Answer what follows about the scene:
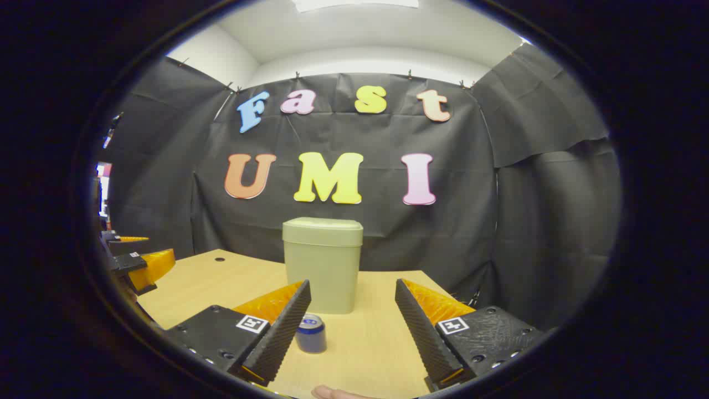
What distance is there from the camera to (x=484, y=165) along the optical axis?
763mm

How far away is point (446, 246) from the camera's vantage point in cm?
79.9

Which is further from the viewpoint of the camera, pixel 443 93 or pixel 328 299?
pixel 443 93

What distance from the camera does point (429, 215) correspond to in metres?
0.82

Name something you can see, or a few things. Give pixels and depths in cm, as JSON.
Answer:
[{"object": "pop can", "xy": [311, 333], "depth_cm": 21.8}]

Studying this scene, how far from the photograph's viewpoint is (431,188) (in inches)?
32.03

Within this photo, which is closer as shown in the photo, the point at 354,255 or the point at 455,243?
the point at 354,255

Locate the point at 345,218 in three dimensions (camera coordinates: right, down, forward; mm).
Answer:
(-56, 69, 869)

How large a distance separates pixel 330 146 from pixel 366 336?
3.115ft

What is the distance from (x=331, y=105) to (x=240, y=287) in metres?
1.14

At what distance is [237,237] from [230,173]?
1.396 ft

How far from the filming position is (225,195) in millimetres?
812

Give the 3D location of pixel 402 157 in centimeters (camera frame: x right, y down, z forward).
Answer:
(23.4, -28.3, 85.9)

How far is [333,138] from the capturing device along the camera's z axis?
910 mm

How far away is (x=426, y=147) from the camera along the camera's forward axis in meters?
0.83

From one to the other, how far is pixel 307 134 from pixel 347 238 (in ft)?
2.59

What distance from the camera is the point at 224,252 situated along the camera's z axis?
2.516ft
